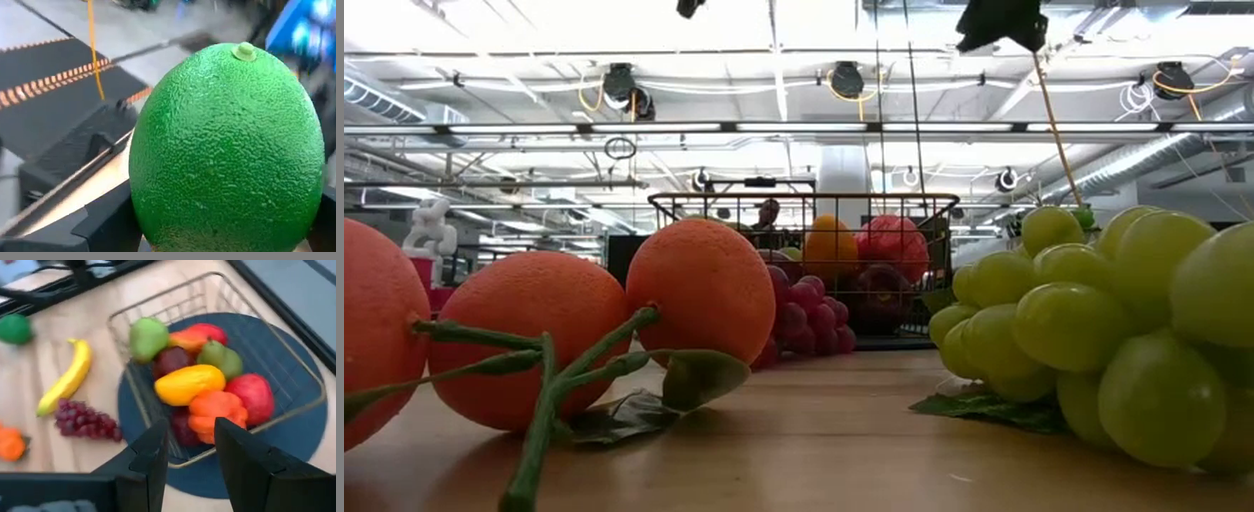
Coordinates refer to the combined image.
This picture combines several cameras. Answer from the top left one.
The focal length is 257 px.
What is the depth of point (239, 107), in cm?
7.0
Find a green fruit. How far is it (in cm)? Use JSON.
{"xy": [228, 161], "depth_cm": 6.9}
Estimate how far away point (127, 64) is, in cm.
281.5
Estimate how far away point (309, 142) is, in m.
0.075
